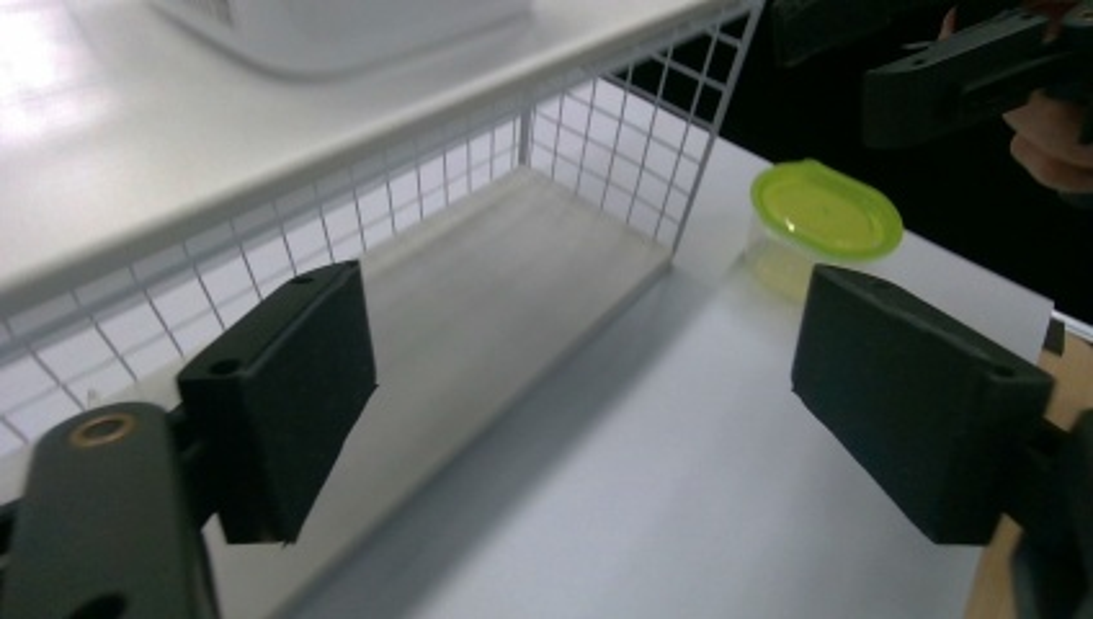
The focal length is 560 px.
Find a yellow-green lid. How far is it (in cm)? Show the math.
Location: (821, 210)
Opposite edges: (755, 178), (895, 244)
Span in pixels = √((895 - 755)² + (244 - 178)²) = 155 px
True span ≈ 10.2 cm
Distance = focal length · true span / span in pixels = 560 · 10.2 / 155 = 36.9 cm
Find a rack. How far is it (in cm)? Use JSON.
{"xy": [491, 163], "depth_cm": 45.9}
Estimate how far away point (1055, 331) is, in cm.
43.9
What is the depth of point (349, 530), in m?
0.26
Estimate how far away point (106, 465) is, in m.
0.06
